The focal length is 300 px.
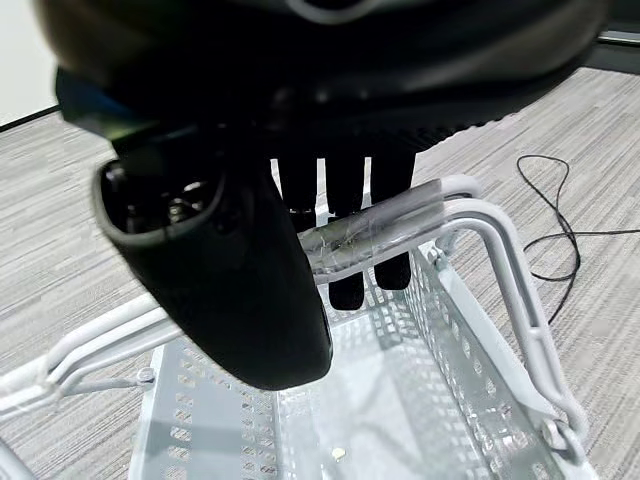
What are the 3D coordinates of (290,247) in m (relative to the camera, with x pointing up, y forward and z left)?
(0.000, 0.063, 0.006)

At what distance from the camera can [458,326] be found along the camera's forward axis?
231mm

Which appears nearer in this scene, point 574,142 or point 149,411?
point 149,411

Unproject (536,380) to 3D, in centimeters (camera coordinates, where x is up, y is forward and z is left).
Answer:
(-6.0, 13.8, -10.0)

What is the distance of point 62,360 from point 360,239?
13.7 cm

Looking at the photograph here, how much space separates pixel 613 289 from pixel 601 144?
64.5cm

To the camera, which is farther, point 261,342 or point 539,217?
point 539,217

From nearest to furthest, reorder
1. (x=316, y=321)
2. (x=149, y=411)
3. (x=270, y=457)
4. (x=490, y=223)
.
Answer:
(x=316, y=321) < (x=490, y=223) < (x=149, y=411) < (x=270, y=457)

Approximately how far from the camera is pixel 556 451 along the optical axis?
0.486 ft

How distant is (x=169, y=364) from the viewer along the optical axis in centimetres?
25.2

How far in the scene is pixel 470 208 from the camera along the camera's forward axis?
0.10 meters

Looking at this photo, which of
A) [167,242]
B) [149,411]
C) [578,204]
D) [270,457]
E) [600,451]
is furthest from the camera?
[578,204]

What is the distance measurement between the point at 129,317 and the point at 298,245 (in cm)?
9.8

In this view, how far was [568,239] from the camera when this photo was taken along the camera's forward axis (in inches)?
31.88

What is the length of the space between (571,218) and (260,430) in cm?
98.2

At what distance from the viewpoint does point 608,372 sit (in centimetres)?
57.9

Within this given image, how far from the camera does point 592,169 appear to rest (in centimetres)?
96.1

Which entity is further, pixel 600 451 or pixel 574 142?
pixel 574 142

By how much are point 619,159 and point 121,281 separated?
1.69 meters

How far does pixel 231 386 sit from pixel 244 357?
26.7cm

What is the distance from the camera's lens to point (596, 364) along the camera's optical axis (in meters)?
0.59

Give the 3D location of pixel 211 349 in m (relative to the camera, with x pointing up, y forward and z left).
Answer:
(-0.022, 0.067, 0.024)

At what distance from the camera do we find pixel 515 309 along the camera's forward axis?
0.13 meters
